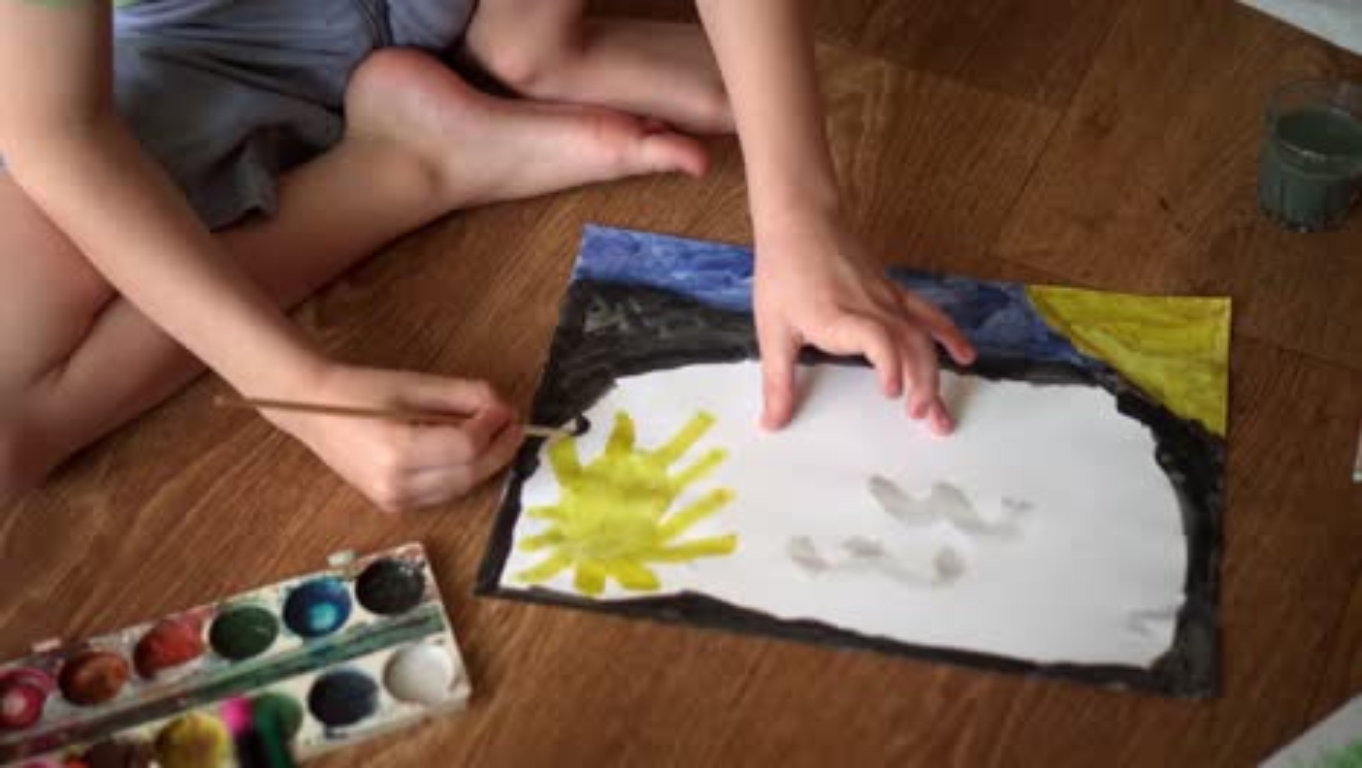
Question: Determine the length of the drawing on paper at (874, 490). Measure in cm. Number only.
Answer: 29.6

Question: How much length does the paintbrush at (385, 414) have, in cm? Number only.
Answer: 15.7

